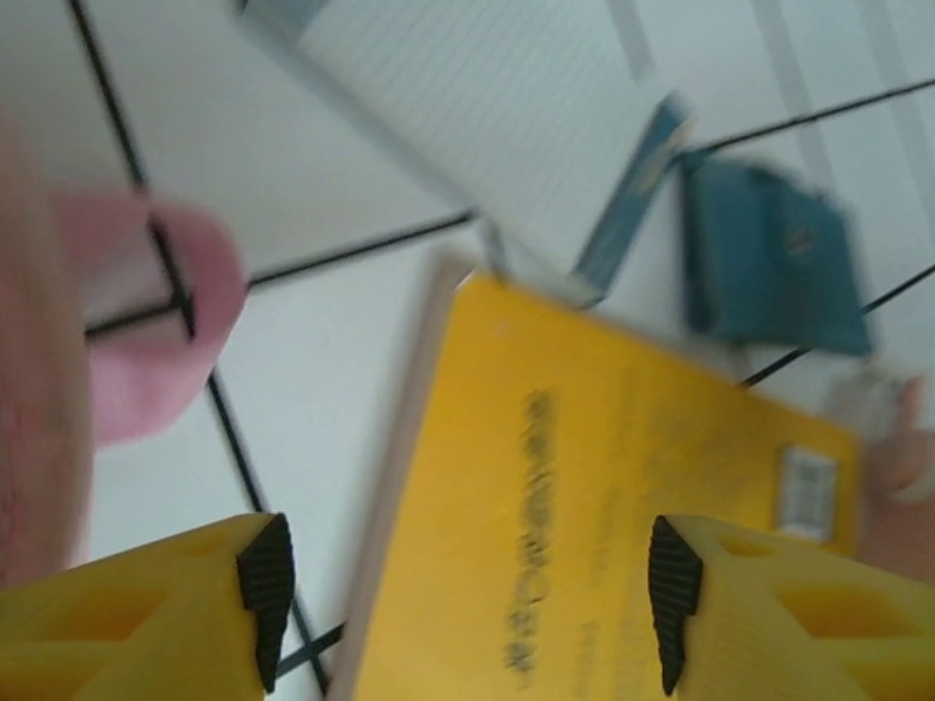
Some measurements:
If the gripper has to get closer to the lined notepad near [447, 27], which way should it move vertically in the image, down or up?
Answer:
up
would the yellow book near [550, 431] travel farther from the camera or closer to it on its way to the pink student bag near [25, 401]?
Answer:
closer
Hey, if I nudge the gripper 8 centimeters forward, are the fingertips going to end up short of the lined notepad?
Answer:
yes
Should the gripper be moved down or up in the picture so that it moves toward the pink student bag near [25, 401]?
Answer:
up
